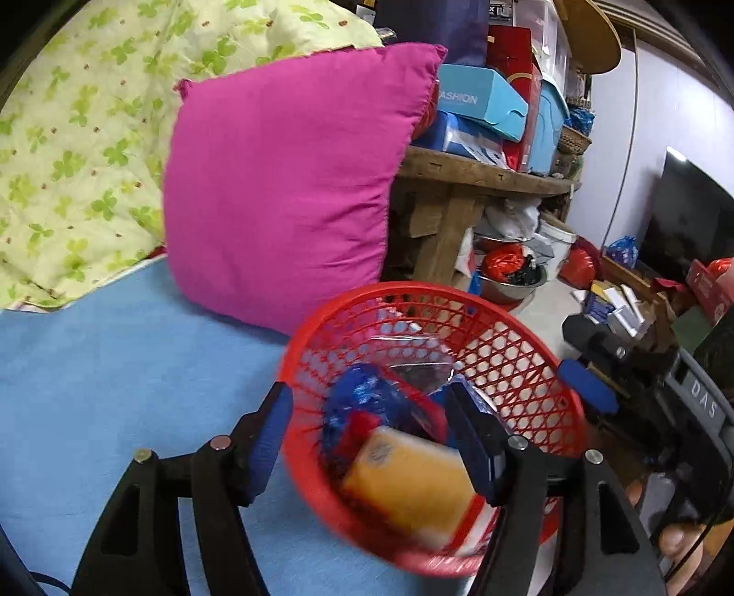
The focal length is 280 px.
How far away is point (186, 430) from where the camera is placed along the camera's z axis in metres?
0.246

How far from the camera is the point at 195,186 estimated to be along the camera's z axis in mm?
265

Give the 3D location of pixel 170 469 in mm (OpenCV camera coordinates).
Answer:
(-59, 47, 61)

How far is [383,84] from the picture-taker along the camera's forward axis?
0.190 metres

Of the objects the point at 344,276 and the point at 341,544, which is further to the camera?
the point at 344,276

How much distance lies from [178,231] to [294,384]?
11.92 inches

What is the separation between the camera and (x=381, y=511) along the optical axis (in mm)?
125

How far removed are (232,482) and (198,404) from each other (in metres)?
0.269

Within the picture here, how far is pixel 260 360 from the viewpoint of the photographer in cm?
34.2

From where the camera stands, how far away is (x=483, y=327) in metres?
0.267

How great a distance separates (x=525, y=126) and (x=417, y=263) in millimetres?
453

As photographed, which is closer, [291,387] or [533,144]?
[291,387]

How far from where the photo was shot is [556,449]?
0.176 m

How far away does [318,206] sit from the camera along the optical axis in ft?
0.789

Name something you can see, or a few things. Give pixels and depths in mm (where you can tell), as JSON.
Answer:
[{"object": "wooden desk", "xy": [482, 172], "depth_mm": 418}, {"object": "magenta pillow", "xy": [285, 184], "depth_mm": 236}, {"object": "blue wrapper", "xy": [363, 404], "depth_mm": 205}, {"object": "blue sheet", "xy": [115, 367]}, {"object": "metal bowl", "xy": [513, 290], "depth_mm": 1134}, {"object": "yellow-orange carton", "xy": [408, 486], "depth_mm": 129}]

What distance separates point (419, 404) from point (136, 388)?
1.126ft

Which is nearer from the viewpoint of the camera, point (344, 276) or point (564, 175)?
point (344, 276)

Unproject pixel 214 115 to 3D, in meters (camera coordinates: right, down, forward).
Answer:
(-0.178, -0.234, 0.233)
